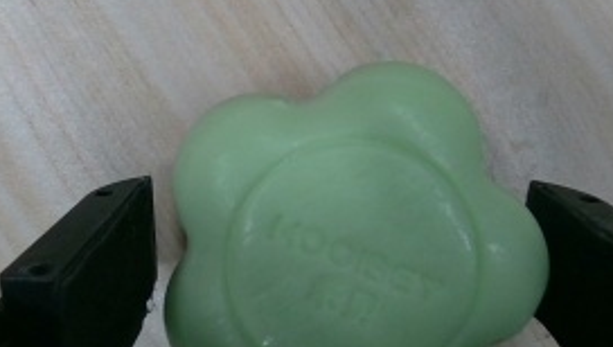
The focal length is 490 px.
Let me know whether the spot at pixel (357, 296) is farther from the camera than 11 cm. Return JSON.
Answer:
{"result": false}
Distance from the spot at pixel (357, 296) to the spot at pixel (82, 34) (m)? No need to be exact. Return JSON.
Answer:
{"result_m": 0.08}
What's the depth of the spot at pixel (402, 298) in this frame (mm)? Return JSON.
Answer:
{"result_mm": 75}
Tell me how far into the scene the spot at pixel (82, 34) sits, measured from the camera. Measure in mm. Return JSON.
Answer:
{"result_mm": 104}
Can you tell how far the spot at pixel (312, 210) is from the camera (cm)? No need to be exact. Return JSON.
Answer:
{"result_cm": 7}
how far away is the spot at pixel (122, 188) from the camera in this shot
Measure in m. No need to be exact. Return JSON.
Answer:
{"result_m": 0.08}
